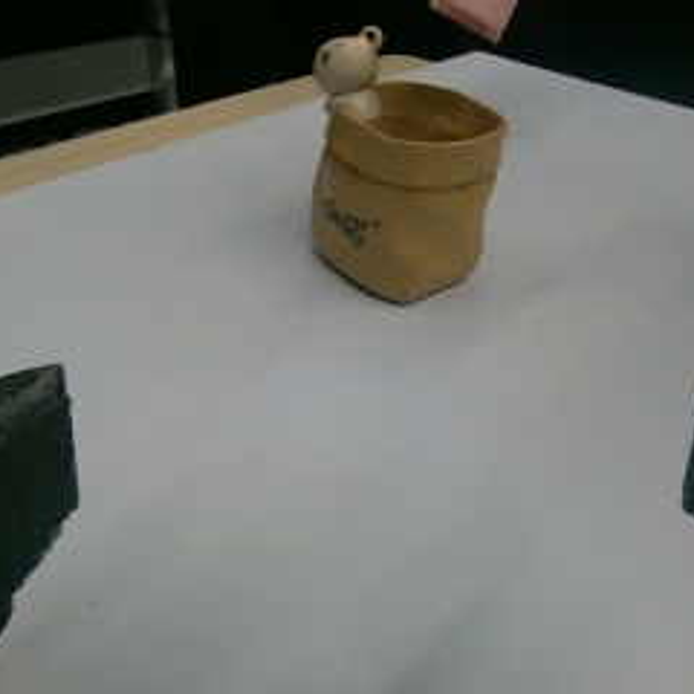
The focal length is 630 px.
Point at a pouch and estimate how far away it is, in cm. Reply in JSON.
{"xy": [406, 198], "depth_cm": 25.6}
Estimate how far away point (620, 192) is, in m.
0.40
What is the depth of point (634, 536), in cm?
20.4
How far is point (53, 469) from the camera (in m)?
0.08
